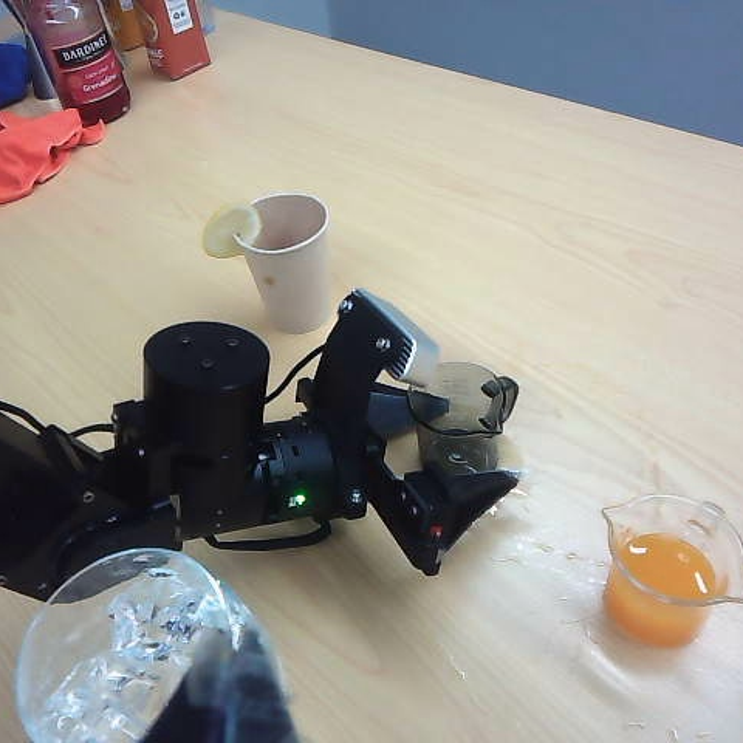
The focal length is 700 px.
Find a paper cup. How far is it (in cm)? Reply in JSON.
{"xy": [287, 259], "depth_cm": 50.9}
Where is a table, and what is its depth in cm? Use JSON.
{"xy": [542, 540], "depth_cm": 41.7}
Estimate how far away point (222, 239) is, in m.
0.523
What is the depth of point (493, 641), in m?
0.382
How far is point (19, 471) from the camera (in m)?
0.301
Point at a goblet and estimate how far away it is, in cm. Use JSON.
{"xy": [110, 650], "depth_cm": 22.6}
